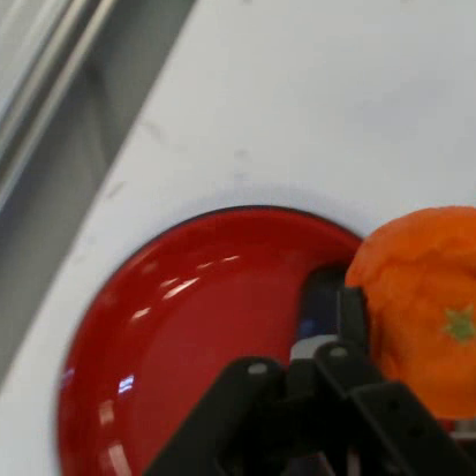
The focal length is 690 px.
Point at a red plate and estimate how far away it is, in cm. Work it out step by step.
Position in the image: (204, 297)
Endpoints: (59, 423), (324, 220)
Size in pixels = sqrt((324 - 59)**2 + (423 - 220)**2) = 334 px
Physical size ~ 21.1 cm
Distance from the camera = focal length * physical size / size in pixels = 690 * 21.1 / 334 = 43.6 cm
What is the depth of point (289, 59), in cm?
52.0
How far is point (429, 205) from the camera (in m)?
0.453
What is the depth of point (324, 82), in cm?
50.6
